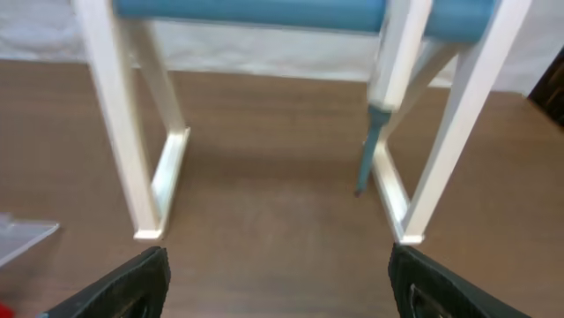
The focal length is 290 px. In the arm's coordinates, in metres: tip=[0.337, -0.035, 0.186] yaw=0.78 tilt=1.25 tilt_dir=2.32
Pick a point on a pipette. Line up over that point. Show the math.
Pipette: at (387, 106)
Spot straight below the gripper: below the image
Error right in the image ≈ 0.074 m
Error up in the image ≈ 0.123 m
Image right, in the arm's axes = (cos(yaw), sin(yaw)) = (cos(0.78), sin(0.78)) = (0.711, 0.703)
Image up, in the arm's axes = (-sin(yaw), cos(yaw)) = (-0.703, 0.711)
Move = error right × image right + error up × image up = 0.074 × (0.711, 0.703) + 0.123 × (-0.703, 0.711) = (-0.034, 0.139) m
Goal = tip + move = (0.337, -0.035) + (-0.034, 0.139) = (0.303, 0.104) m
Distance to move = √((-0.034)² + 0.139²) = 0.143 m
Already lined up (within 0.02 m)? 0.143 ≥ 0.02, so no
